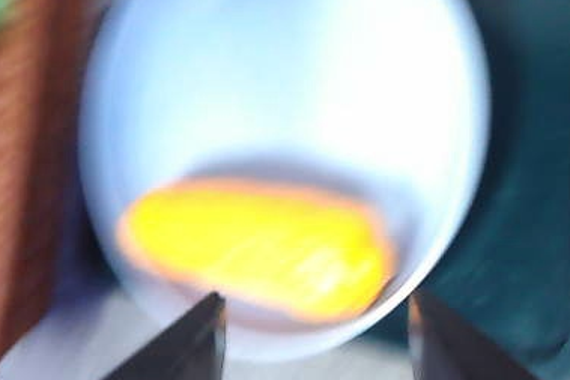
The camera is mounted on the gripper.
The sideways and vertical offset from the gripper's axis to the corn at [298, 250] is 7mm to the left and 54mm down.
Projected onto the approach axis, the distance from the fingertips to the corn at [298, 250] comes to 118mm.
